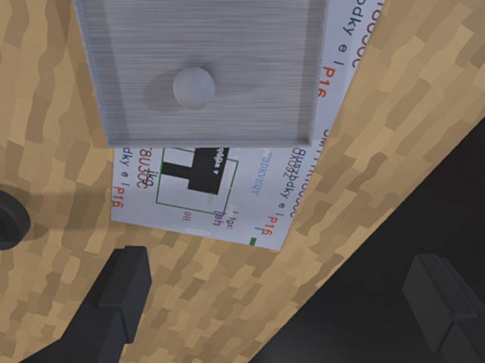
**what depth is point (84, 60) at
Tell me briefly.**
Roughly 13.3 in from the viewpoint.

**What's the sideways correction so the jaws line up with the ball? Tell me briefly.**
2.2 in to the left, more or less.

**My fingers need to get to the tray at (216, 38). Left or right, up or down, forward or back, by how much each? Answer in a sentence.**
Head 1.5 in to the left, 0.5 in up and 11.1 in forward.

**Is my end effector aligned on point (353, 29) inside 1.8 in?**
no

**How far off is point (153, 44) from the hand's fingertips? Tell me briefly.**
Close to 11.7 in.

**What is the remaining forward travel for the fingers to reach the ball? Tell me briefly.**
The ball: 9.5 in.

